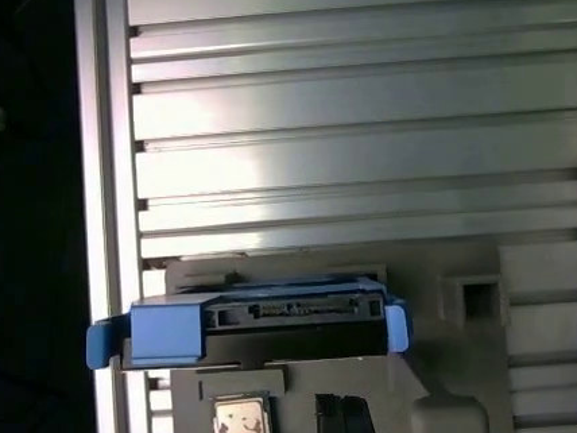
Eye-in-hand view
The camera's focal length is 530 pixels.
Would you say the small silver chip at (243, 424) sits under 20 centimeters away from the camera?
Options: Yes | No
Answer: No
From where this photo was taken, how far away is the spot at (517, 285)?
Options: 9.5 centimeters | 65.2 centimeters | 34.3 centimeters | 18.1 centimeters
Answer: 34.3 centimeters
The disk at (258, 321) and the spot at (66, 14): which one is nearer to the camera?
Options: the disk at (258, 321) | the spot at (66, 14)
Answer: the disk at (258, 321)
